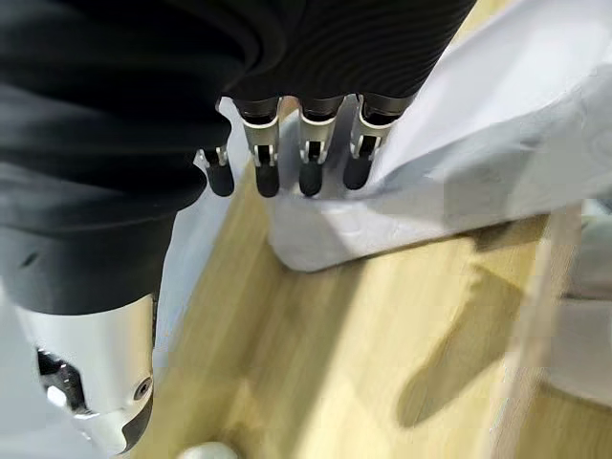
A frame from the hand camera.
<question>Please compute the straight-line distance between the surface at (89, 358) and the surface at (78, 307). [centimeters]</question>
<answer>1.5 cm</answer>
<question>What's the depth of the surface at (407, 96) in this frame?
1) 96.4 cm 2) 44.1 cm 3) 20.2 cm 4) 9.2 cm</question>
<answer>4</answer>
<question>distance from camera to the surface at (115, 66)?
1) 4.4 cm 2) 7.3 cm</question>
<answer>1</answer>
